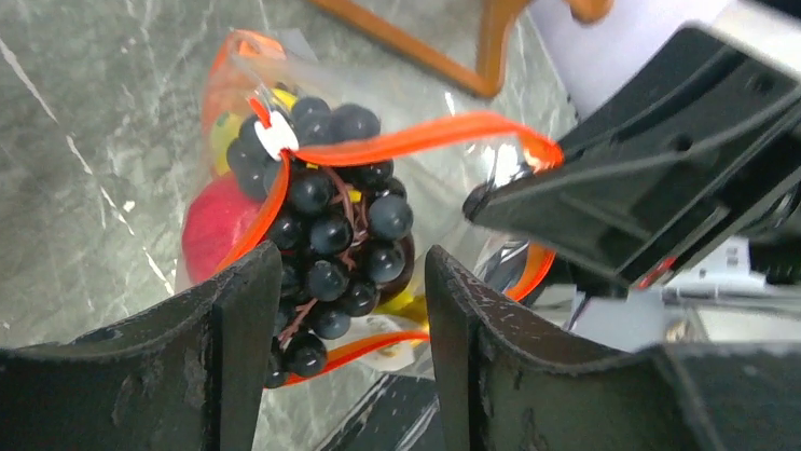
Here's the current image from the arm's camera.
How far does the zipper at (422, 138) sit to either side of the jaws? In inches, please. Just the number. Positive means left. -1.0
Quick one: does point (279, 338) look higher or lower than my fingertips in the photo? lower
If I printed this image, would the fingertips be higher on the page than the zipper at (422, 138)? no
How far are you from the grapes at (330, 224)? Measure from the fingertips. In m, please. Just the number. 0.034
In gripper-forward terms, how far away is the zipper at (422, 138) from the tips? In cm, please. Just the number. 4.4
